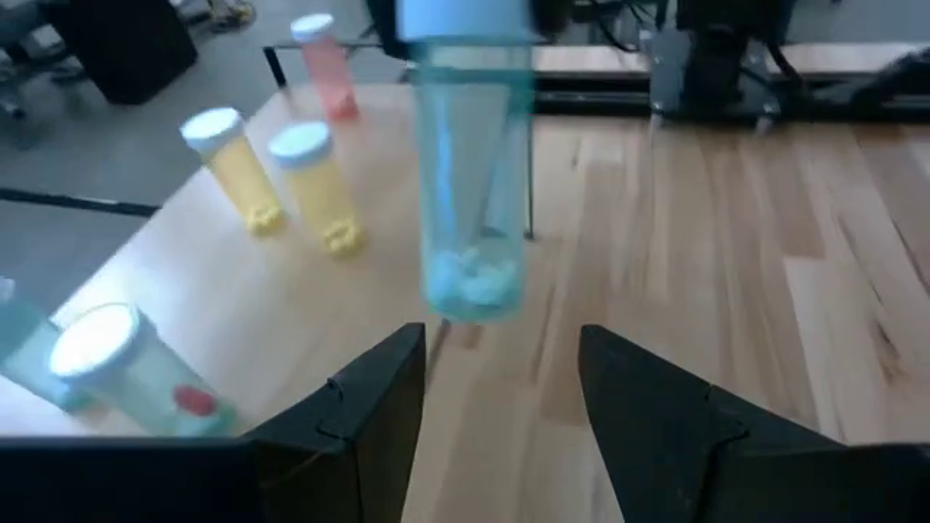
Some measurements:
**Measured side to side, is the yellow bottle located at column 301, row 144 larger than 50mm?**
No

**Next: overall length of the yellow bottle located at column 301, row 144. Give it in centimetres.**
Looks like 6.7cm.

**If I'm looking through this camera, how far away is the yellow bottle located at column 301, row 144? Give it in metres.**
The camera is 0.195m from the yellow bottle located at column 301, row 144.

